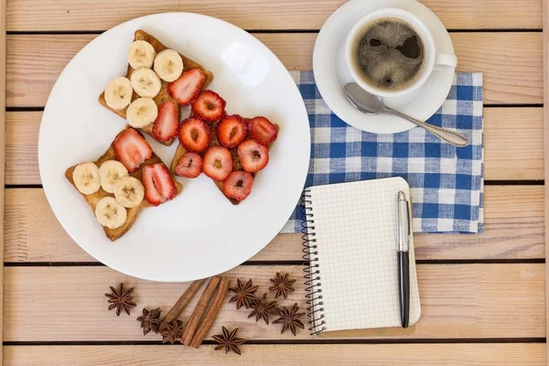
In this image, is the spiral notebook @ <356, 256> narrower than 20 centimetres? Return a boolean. True
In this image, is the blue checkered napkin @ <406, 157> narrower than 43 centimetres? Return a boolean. True
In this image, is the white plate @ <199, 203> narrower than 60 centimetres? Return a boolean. True
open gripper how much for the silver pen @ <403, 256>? Looks like 1.2 centimetres.
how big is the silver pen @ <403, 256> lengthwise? My estimate is 13.6 centimetres.
